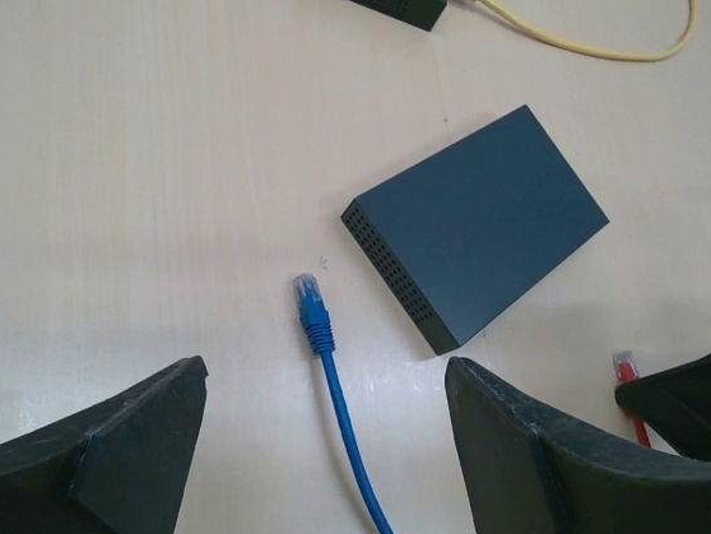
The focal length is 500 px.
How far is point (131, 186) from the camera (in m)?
0.25
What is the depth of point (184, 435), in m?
0.13
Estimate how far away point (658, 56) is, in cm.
44.6
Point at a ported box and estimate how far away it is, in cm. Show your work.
Pixel: (461, 232)
Edge pixels: (430, 157), (525, 291)
Size in the image = sqrt((525 - 430)^2 + (291 - 157)^2) = 164 px
Physical size ≈ 9.7 cm
Depth = focal length * physical size / size in the image = 500 * 9.7 / 164 = 29.6 cm
